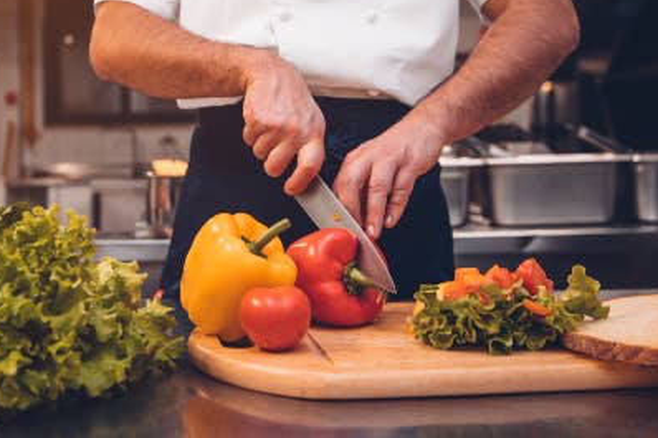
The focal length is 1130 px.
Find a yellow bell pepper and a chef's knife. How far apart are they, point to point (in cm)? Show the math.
Yellow bell pepper: pixel (232, 270), depth ~ 101.1 cm
Chef's knife: pixel (341, 219), depth ~ 108.7 cm
Gap in the image plane ~ 11.4 cm
Depth gap = 108.7 - 101.1 = 7.6 cm
Distance = sqrt(gap in the image plane**2 + depth gap**2) = sqrt(11.4**2 + 7.6**2) = 13.7 cm
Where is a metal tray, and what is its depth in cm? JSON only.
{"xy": [554, 189], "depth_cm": 226.6}
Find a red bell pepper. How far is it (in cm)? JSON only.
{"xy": [334, 278], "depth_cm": 106.2}
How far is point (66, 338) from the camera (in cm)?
81.0
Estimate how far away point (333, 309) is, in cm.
106.0
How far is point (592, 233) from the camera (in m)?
2.222
